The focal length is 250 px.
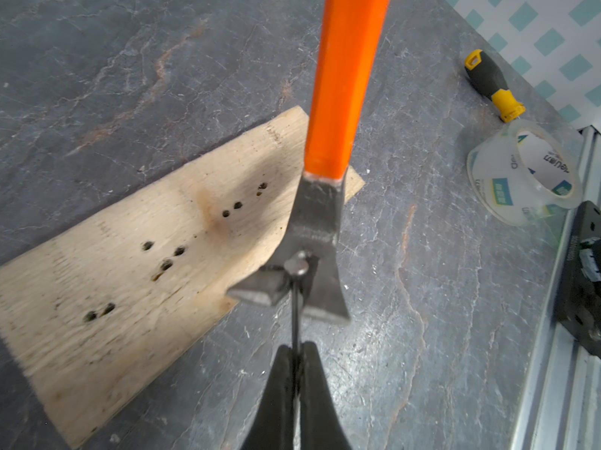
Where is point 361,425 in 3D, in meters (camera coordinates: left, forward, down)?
(-0.040, 0.172, 0.125)

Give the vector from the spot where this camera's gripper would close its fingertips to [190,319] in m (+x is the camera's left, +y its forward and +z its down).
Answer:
(0.053, 0.028, -0.004)

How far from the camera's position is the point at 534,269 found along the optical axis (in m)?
0.279

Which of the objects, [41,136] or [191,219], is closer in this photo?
[191,219]

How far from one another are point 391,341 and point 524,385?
5.34 inches

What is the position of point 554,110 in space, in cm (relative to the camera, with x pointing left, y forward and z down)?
(-44.0, 43.9, -18.6)

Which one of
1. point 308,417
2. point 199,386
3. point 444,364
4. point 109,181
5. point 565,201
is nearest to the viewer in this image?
point 308,417

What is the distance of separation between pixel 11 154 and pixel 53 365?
0.138 metres

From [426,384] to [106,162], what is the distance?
0.280m

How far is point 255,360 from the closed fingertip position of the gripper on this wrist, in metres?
0.079

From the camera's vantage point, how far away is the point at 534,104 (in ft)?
1.383

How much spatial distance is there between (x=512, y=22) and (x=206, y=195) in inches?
24.08

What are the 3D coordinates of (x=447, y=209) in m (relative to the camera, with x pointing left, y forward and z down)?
(-0.154, 0.267, -0.016)

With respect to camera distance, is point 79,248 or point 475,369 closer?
point 79,248

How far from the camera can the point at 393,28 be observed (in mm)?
358

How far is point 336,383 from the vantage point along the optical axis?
0.575 feet

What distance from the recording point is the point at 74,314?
0.365ft

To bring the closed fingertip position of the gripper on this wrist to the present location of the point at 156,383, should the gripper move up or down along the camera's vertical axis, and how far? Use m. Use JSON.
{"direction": "down", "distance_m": 0.036}

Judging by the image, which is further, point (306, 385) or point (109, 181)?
point (109, 181)

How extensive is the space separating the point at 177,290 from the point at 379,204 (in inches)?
7.26

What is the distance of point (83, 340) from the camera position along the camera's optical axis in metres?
0.110

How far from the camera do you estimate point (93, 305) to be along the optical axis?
11.4cm

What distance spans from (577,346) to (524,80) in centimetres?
41.5

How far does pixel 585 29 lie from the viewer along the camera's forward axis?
39.7 cm

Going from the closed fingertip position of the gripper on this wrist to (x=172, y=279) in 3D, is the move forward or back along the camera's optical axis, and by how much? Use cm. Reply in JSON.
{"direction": "forward", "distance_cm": 3.1}

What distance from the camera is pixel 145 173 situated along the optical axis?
7.09 inches

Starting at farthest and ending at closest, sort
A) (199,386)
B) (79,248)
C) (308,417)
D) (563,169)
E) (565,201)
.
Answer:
(563,169) → (565,201) → (199,386) → (79,248) → (308,417)
